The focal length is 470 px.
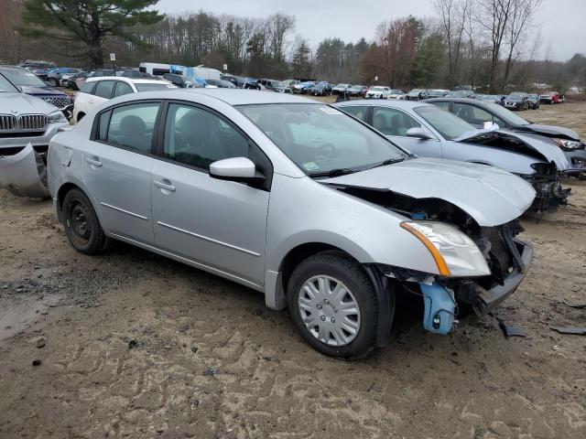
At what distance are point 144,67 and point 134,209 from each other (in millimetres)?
44456

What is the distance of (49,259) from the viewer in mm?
4684

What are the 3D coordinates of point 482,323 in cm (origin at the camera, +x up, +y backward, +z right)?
(-79, -358, 145)

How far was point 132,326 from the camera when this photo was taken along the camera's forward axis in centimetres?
344

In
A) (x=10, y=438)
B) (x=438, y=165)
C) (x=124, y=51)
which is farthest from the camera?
(x=124, y=51)

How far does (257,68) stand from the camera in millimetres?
79125

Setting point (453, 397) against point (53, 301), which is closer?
point (453, 397)

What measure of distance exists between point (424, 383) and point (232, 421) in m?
1.18

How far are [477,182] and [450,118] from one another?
4.97 m

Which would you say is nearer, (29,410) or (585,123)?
(29,410)

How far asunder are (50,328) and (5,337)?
29 centimetres

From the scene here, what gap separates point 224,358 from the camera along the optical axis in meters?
3.08

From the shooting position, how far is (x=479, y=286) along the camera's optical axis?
2.88m

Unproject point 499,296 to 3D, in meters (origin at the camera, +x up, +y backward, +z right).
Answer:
(-0.48, -2.89, 1.27)

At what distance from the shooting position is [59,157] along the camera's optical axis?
15.3 ft

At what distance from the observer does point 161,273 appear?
173 inches

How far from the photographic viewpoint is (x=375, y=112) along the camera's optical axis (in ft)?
25.0

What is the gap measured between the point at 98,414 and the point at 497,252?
2669 mm

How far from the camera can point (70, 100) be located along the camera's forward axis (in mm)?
13453

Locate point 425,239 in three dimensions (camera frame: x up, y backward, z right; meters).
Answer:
(-0.11, -2.62, 0.74)

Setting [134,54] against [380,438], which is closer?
[380,438]

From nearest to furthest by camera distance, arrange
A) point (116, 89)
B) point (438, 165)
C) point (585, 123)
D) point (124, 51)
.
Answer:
point (438, 165) → point (116, 89) → point (585, 123) → point (124, 51)

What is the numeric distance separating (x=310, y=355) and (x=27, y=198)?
19.1 ft
